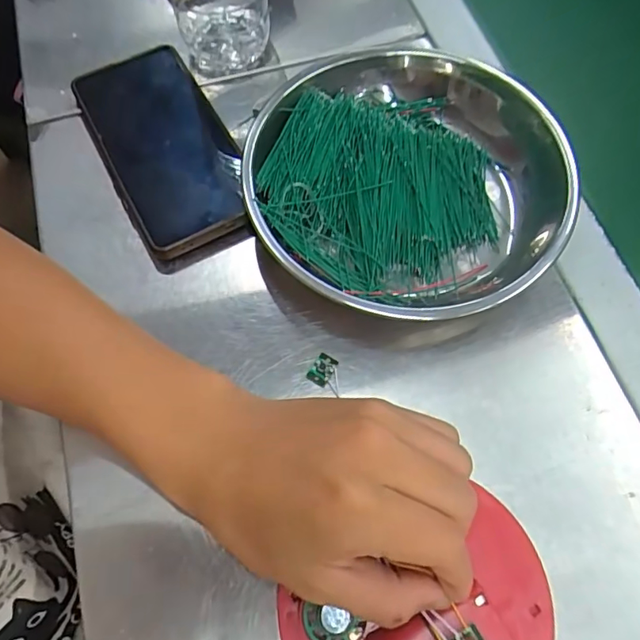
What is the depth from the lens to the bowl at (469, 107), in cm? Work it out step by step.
Edges: (241, 188), (581, 188)
Actual size parallel to the image plane ≈ 20.5 cm
Apparent size = 581 - 241 = 340 px
Focal length ≈ 510 px
Depth = focal length * actual size / apparent size = 510 * 20.5 / 340 = 30.8 cm
